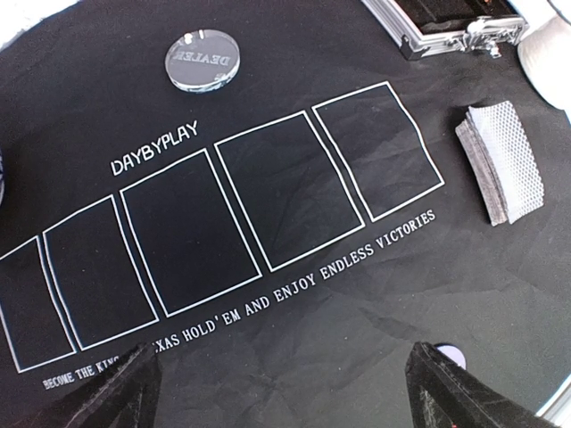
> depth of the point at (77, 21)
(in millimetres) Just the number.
224
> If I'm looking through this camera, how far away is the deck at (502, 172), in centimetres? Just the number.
19.2
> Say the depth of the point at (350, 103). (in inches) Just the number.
8.7
